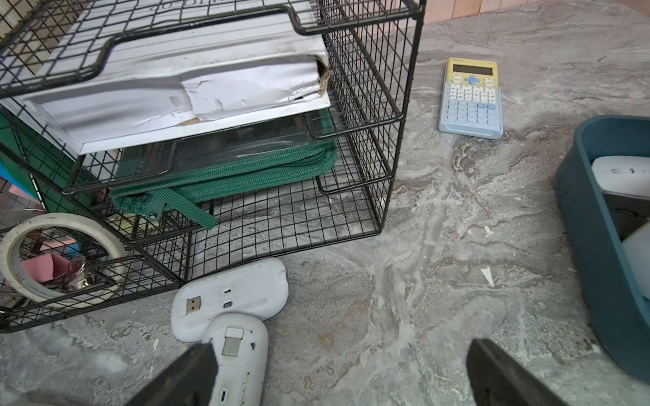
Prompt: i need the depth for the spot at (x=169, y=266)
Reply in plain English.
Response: The depth is 30.1 cm.

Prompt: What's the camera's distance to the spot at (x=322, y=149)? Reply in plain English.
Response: Close to 21.3 cm.

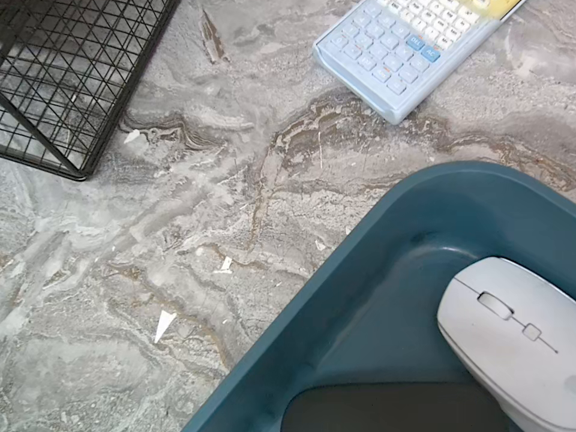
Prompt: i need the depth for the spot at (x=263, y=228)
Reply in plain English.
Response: The depth is 25.7 cm.

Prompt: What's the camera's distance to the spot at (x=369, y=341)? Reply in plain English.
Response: Close to 21.6 cm.

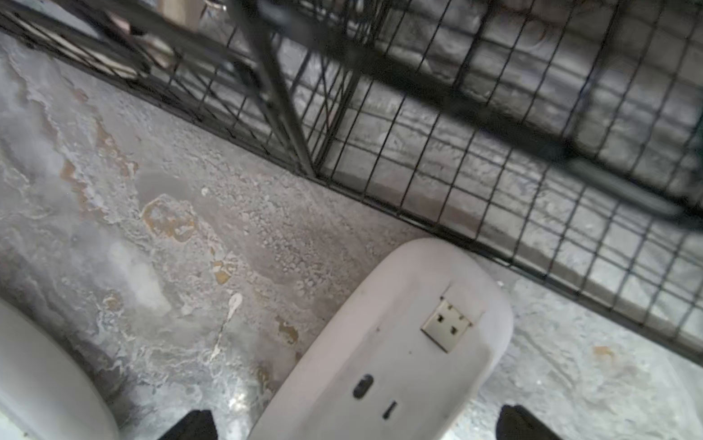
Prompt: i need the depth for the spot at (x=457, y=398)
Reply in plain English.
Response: The depth is 9.3 cm.

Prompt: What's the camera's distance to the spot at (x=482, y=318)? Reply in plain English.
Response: Close to 9.5 cm.

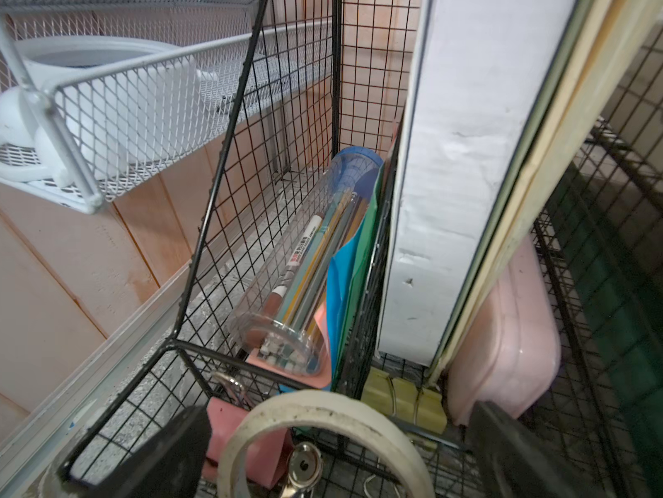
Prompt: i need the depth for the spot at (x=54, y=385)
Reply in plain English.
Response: The depth is 23.7 cm.

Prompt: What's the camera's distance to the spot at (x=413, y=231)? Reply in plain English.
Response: Close to 13.0 cm.

